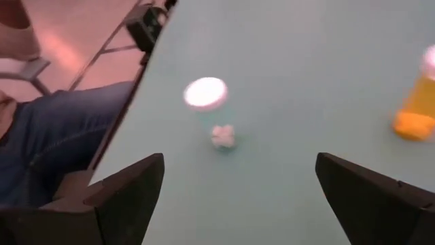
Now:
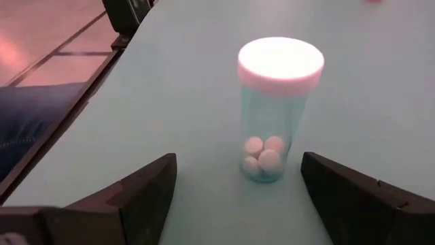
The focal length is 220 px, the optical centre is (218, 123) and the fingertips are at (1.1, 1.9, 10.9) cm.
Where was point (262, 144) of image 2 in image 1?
[221, 129]
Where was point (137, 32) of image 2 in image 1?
[154, 51]
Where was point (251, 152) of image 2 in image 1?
[216, 134]
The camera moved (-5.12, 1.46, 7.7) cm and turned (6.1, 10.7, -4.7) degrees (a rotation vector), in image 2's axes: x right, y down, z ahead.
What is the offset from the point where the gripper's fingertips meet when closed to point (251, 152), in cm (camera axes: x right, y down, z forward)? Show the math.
Match in image 1: (216, 134)
Lens distortion: small
With the camera's turn undone = (216, 134) rotated by (-6.1, -10.7, 4.7) degrees = (172, 156)
Disparity in x = 172 - 251 = -79 px
Pixels from centre = 172 - 218 = -46 px
Depth = (focal length · move right - pixels from centre · move ahead) / disparity = (220 · (-5.12) - (-46) · 7.7) / (-79) = (-1126.4 - (-354.2)) / (-79) = -772.2 / (-79) = 9.8 cm
Right of the camera = (x - centre x) · depth / focal length = (251 - 218) · 9.8 / 220 = 1.5 cm
Down from the camera = (y - centre y) · depth / focal length = (152 - 123) · 9.8 / 220 = 1.3 cm
From the fingertips = (right, down, depth) - fingertips = (1.5, 1.3, 9.8) - (1.1, 1.9, 10.9) = (0.4, -0.6, -1.1) cm
Between the fingers? yes
